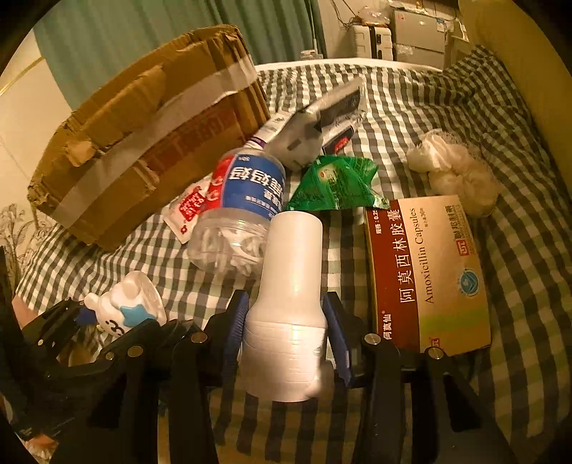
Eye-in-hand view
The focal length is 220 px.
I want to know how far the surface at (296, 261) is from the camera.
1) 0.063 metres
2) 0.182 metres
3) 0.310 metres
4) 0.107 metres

4

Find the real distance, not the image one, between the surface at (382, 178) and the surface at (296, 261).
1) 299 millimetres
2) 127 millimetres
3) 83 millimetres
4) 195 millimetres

2

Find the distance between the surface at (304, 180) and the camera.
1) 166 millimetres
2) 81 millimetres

1

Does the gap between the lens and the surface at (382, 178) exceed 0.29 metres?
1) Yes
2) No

2

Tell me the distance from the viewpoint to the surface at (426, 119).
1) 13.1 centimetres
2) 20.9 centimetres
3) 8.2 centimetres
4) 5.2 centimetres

2

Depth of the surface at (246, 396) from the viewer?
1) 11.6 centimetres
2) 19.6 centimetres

1

